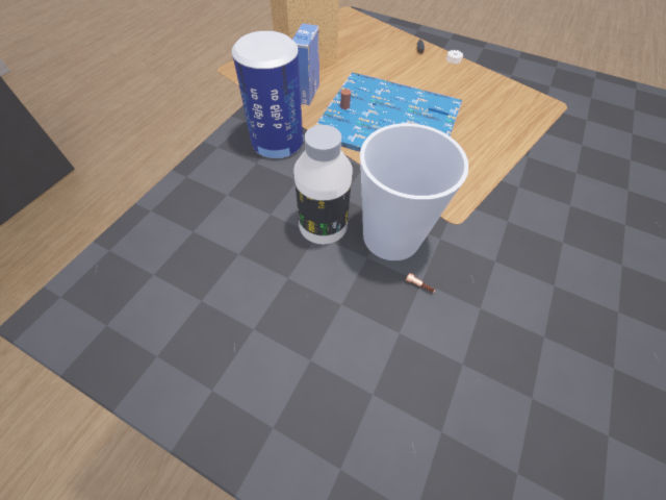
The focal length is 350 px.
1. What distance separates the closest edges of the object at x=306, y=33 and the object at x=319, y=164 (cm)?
18.2
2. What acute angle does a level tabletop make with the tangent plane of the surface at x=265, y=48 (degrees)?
0
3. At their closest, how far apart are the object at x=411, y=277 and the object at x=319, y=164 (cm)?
8.1
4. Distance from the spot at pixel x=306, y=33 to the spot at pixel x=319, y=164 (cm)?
25.2
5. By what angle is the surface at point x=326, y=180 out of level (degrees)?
60
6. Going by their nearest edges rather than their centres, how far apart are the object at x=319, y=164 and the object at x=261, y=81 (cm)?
8.4
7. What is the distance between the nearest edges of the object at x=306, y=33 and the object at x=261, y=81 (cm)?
5.1
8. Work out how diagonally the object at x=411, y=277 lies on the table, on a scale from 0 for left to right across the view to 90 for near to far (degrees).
33
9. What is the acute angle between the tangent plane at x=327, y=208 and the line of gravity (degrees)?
0
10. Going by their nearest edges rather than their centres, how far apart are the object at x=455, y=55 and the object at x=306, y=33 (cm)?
21.8
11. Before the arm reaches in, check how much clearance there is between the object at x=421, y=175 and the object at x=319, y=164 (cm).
0.9
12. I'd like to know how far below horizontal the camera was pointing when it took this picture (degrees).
57
